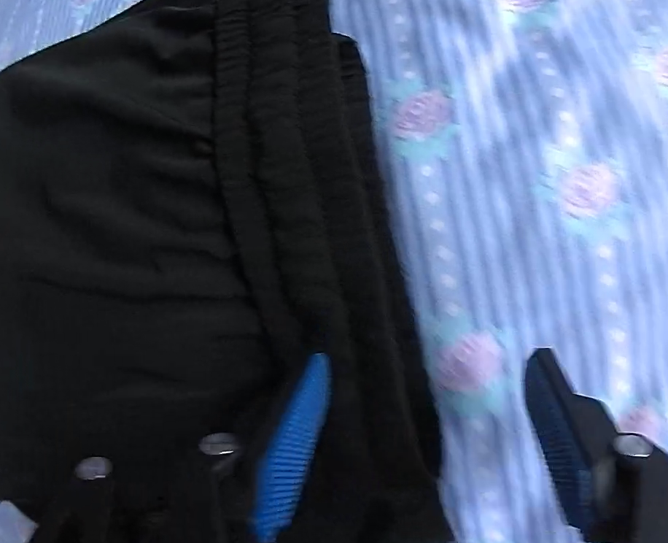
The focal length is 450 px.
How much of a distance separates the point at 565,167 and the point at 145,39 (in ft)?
0.621

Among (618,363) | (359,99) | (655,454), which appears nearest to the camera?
(655,454)

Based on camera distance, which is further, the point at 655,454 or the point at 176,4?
the point at 176,4

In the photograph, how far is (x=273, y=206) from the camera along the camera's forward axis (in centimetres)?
16.1

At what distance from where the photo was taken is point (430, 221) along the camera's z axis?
0.160 m

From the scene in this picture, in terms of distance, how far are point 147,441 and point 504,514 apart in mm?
144

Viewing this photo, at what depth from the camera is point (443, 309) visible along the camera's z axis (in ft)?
0.515

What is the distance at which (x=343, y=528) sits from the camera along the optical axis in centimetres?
15.0

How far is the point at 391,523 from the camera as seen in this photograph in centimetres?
14.7

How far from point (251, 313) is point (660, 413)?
0.160 m

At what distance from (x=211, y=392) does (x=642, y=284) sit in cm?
16.5

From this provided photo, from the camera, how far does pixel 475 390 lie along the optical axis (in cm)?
15.1

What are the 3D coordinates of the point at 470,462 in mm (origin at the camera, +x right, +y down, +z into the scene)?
(48, 72, 152)

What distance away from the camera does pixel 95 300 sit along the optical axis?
173 millimetres

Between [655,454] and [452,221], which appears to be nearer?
[655,454]

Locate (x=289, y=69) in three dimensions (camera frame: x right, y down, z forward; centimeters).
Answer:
(-2.0, -7.8, 16.4)

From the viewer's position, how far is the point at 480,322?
0.502ft

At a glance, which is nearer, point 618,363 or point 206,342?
point 618,363

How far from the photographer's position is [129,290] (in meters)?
0.172

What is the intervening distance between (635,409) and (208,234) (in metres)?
0.175

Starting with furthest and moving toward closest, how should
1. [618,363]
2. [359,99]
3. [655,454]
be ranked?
[359,99] > [618,363] > [655,454]

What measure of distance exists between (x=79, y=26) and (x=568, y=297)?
355 millimetres

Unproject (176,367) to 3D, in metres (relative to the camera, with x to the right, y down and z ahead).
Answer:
(-0.062, 0.037, 0.167)
